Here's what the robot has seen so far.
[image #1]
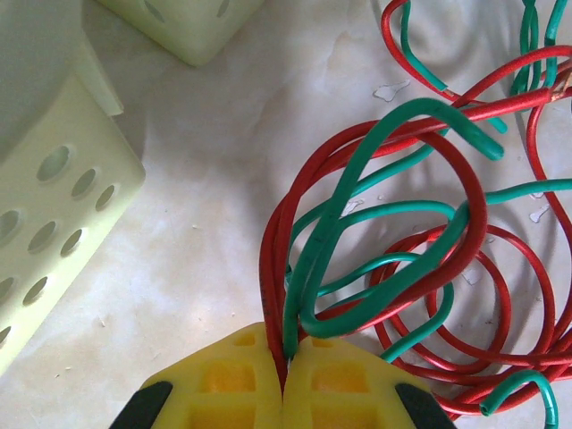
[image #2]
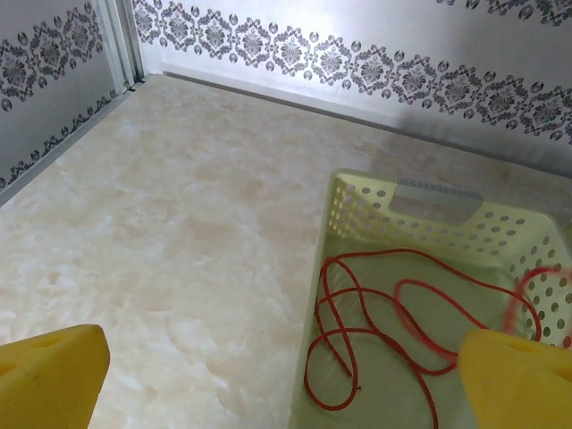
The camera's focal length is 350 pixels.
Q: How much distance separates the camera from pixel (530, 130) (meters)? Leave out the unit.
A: 0.486
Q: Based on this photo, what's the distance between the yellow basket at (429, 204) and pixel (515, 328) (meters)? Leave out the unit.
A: 0.139
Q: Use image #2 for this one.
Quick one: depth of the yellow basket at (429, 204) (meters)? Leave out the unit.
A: 0.335
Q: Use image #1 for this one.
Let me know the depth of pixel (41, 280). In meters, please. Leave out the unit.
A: 0.089
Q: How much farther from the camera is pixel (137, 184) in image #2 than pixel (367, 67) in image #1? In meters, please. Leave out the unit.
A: 0.268
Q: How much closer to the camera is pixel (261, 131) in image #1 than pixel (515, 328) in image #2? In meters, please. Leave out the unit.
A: 0.192
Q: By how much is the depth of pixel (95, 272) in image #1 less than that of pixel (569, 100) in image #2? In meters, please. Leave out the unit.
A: 0.333
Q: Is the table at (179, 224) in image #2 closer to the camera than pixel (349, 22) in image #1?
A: No
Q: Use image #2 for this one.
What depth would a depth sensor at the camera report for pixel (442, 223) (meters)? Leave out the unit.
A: 0.348
